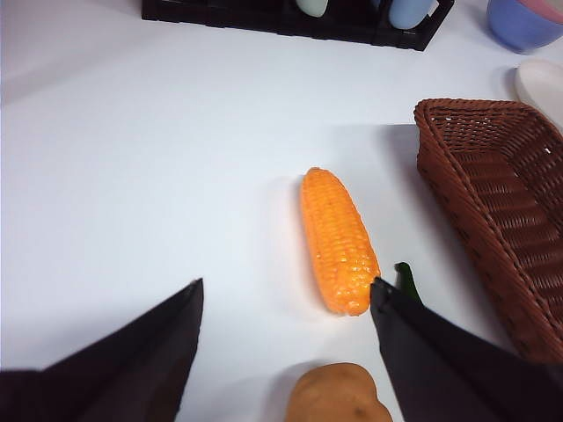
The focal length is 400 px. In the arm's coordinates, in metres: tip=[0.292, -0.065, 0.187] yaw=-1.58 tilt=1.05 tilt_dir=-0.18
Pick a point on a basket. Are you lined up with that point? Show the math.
Basket: pixel (502, 203)
Spot straight below the gripper: (216, 408)
Gap right in the picture ≈ 0.280 m
Gap up in the picture ≈ 0.212 m
Picture right, in the arm's axes = (cos(yaw), sin(yaw)) = (cos(-1.58), sin(-1.58)) = (-0.009, -1.000)
Picture up, in the arm's axes = (-sin(yaw), cos(yaw)) = (1.000, -0.009)
Move = gap right × picture right + gap up × picture up = 0.280 × (-0.009, -1.000) + 0.212 × (1.000, -0.009) = (0.209, -0.282) m
Goal = tip + move = (0.292, -0.065) + (0.209, -0.282) = (0.501, -0.347) m
Distance to move = √(0.209² + (-0.282)²) = 0.351 m
Lined up (within 0.02 m)? 0.351 ≥ 0.02, so no
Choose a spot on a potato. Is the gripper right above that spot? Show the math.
Potato: pixel (339, 396)
Spot straight below the gripper: (216, 408)
Gap right in the picture ≈ 0.064 m
Gap up in the picture ≈ -0.001 m
Picture right, in the arm's axes = (cos(yaw), sin(yaw)) = (cos(-1.58), sin(-1.58)) = (-0.009, -1.000)
Picture up, in the arm's axes = (-sin(yaw), cos(yaw)) = (1.000, -0.009)
Move = gap right × picture right + gap up × picture up = 0.064 × (-0.009, -1.000) + (-0.001) × (1.000, -0.009) = (-0.002, -0.064) m
Goal = tip + move = (0.292, -0.065) + (-0.002, -0.064) = (0.290, -0.129) m
Distance to move = √((-0.002)² + (-0.064)²) = 0.064 m
Lined up (within 0.02 m)? 0.064 ≥ 0.02, so no
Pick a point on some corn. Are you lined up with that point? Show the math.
Corn: pixel (339, 238)
Spot straight below the gripper: (216, 408)
Gap right in the picture ≈ 0.074 m
Gap up in the picture ≈ 0.112 m
Picture right, in the arm's axes = (cos(yaw), sin(yaw)) = (cos(-1.58), sin(-1.58)) = (-0.009, -1.000)
Picture up, in the arm's axes = (-sin(yaw), cos(yaw)) = (1.000, -0.009)
Move = gap right × picture right + gap up × picture up = 0.074 × (-0.009, -1.000) + 0.112 × (1.000, -0.009) = (0.111, -0.075) m
Goal = tip + move = (0.292, -0.065) + (0.111, -0.075) = (0.403, -0.140) m
Distance to move = √(0.111² + (-0.075)²) = 0.134 m
Lined up (within 0.02 m)? 0.134 ≥ 0.02, so no
